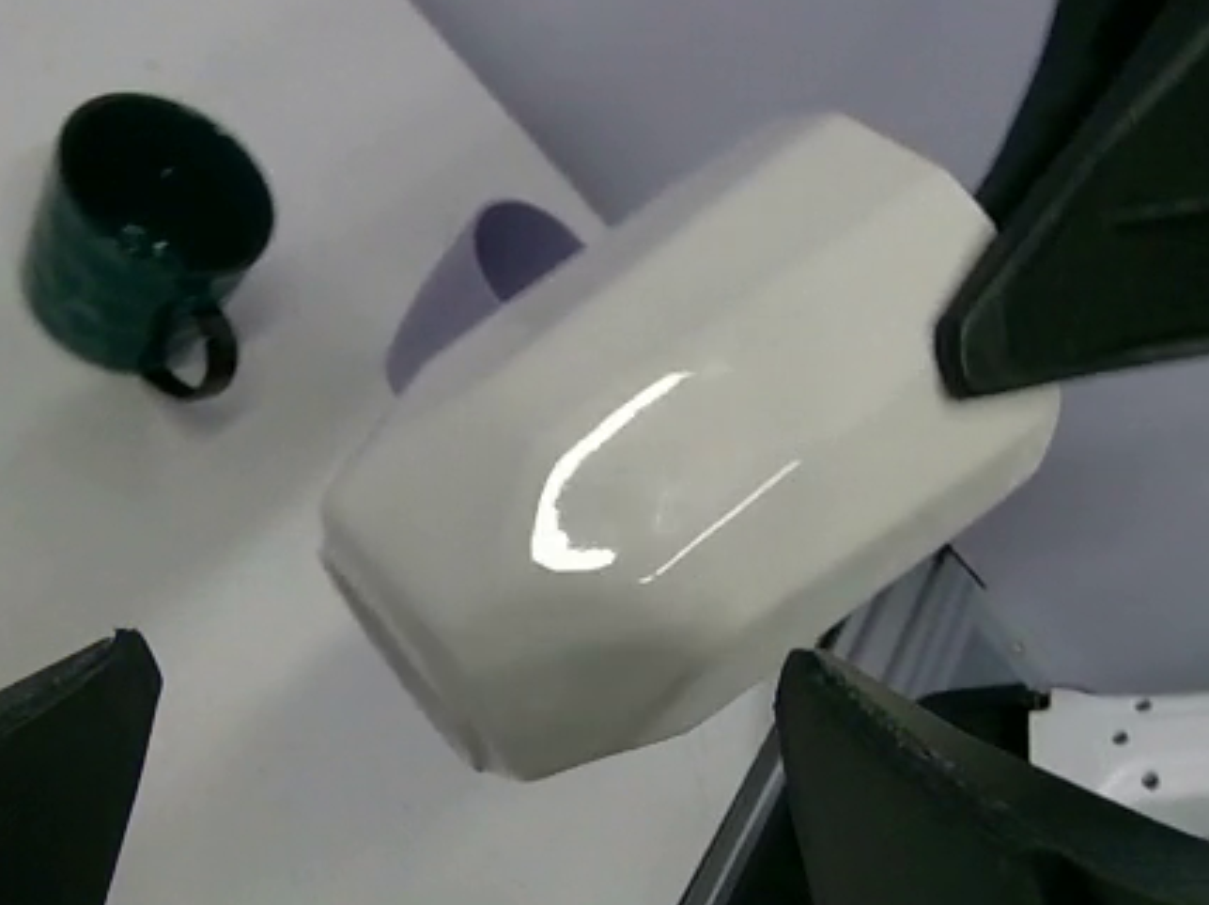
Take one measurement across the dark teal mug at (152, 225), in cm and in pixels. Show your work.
Physical span ≈ 11.5 cm
Edge pixels: (113, 372), (185, 108)
Span in pixels = √((185 - 113)² + (372 - 108)²) = 274 px
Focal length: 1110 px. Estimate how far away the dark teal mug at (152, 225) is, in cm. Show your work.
Depth = focal length · physical span / span in pixels = 1110 · 11.5 / 274 = 46.6 cm
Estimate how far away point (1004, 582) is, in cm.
79.3
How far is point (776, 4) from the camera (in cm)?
64.5
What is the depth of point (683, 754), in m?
0.587
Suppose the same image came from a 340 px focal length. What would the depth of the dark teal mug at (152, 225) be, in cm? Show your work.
Depth = focal length · physical span / span in pixels = 340 · 11.5 / 274 = 14.3 cm
